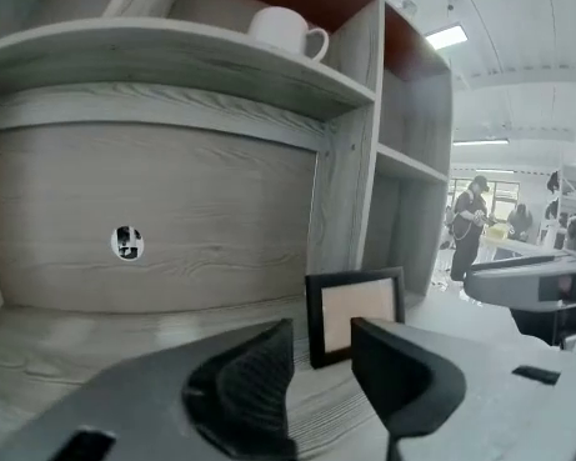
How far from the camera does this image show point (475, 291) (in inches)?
4.16

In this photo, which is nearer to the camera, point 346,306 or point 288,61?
point 288,61

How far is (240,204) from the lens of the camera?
0.296m

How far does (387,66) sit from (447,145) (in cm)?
24.4

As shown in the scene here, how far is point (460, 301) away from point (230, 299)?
0.502 metres

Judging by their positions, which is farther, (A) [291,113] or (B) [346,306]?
(A) [291,113]

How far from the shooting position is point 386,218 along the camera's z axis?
43.2 cm

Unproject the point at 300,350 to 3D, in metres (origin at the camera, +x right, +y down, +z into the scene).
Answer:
(0.012, 0.159, 0.226)

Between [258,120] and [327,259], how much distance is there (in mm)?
241

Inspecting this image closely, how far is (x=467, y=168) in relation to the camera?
3.071 meters

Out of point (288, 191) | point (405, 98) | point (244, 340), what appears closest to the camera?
point (244, 340)

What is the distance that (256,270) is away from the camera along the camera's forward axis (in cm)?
32.8

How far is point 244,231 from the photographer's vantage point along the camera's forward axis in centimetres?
30.8

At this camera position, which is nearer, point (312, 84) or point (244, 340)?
point (244, 340)

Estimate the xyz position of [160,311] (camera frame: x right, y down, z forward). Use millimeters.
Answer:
(-211, 130, 274)

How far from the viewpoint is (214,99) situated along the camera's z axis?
0.228m

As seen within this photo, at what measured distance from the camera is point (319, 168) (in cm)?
31.8

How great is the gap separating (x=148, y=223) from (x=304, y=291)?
0.974 ft

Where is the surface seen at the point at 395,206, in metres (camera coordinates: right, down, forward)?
(0.276, -0.062, 0.434)

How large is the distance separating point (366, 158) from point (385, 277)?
168 millimetres

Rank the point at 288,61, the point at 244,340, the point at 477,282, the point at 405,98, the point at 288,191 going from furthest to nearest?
the point at 405,98 > the point at 288,191 > the point at 288,61 > the point at 477,282 > the point at 244,340

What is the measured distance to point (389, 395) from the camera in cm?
5.8

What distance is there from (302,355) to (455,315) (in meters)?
0.323
